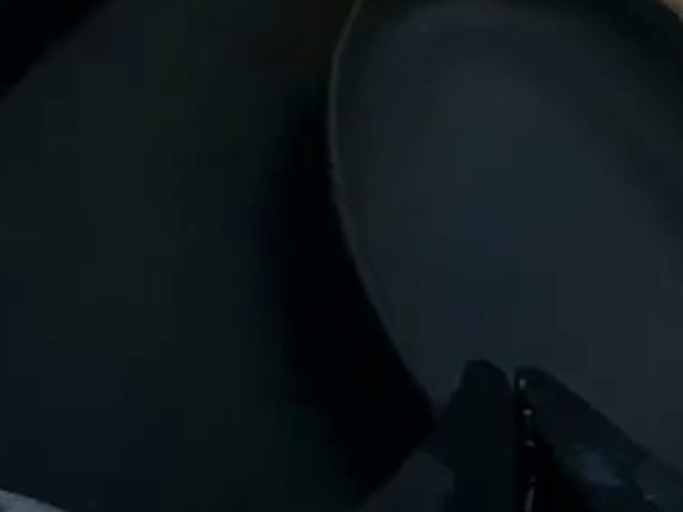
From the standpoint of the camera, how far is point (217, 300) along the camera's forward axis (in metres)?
0.206

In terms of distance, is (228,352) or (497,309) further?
(497,309)

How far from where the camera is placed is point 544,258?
0.875ft

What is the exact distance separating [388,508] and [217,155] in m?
0.178

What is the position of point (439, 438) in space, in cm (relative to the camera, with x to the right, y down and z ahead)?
(1.1, 2.1, 7.7)

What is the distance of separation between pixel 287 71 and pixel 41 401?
13.6cm

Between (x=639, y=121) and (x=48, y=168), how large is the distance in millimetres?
253

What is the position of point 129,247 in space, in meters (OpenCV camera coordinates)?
(-0.057, -0.002, 0.202)

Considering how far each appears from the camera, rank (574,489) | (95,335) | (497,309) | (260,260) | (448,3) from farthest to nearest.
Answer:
(448,3)
(497,309)
(260,260)
(95,335)
(574,489)

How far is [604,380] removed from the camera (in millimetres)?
253

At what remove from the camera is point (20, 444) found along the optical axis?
0.171 meters

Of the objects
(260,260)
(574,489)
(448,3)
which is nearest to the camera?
(574,489)

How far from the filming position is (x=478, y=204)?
0.864 feet

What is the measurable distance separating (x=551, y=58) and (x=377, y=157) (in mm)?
119

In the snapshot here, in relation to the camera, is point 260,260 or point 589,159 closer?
point 260,260

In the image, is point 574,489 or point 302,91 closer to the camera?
point 574,489

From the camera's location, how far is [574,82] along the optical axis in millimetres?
314

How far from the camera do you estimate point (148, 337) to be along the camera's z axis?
19.3 centimetres

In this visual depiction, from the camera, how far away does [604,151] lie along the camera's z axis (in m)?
0.307

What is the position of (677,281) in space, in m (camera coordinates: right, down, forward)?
(0.150, 0.011, 0.291)

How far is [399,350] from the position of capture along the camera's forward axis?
19.5 centimetres

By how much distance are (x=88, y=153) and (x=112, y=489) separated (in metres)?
0.093

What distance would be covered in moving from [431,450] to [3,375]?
0.135m
